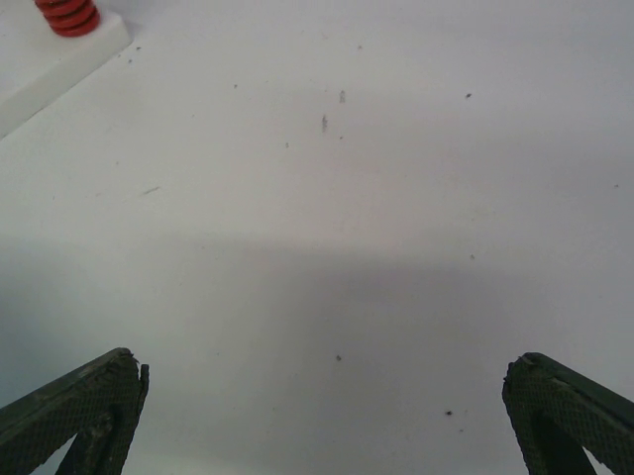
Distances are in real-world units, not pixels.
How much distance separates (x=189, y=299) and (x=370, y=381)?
0.09 metres

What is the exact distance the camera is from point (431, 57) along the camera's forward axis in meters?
0.24

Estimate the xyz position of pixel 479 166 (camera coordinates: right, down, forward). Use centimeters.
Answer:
(8.6, -3.9, 20.6)

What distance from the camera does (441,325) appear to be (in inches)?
6.57

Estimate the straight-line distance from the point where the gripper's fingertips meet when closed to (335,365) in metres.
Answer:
0.07

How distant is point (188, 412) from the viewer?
0.494ft

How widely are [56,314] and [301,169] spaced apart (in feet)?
0.43

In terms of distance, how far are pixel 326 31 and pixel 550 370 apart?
9.71 inches

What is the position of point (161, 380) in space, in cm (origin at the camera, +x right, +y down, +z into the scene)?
(-6.3, 5.7, 15.6)

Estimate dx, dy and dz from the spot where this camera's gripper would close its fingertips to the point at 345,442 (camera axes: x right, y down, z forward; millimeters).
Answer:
(10, 44, 50)

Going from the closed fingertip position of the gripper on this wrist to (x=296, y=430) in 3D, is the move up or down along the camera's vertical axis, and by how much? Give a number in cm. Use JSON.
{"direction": "down", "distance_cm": 4.1}

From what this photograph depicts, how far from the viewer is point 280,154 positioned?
0.685 feet

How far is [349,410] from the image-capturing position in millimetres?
151

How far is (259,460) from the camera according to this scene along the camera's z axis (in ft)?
0.47

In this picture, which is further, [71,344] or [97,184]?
[97,184]

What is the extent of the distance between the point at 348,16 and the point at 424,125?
106mm

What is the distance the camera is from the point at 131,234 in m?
0.19

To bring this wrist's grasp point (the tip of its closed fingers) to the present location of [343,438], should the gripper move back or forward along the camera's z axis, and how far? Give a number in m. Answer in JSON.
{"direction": "forward", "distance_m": 0.051}

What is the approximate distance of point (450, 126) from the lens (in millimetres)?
219

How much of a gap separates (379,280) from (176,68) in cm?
18.1

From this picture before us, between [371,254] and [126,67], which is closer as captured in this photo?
[371,254]

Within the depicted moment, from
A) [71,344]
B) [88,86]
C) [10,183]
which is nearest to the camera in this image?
[71,344]

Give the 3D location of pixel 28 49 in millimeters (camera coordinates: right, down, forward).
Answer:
(-172, -112, 227)

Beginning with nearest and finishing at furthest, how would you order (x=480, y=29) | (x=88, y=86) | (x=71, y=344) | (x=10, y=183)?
1. (x=71, y=344)
2. (x=10, y=183)
3. (x=88, y=86)
4. (x=480, y=29)

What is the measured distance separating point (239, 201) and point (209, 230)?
21 mm

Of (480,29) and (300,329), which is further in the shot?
(480,29)

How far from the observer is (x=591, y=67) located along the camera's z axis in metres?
0.24
